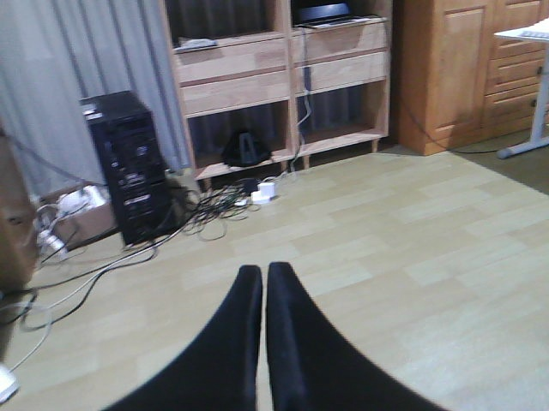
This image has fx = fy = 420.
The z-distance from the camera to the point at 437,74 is 225.6 centimetres.
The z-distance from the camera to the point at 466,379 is 112.9 centimetres.
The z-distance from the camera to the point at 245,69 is 208.9 centimetres.
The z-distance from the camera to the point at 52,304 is 161.2 centimetres.
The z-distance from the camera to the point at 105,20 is 219.3 centimetres.
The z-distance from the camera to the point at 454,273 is 151.9 centimetres.
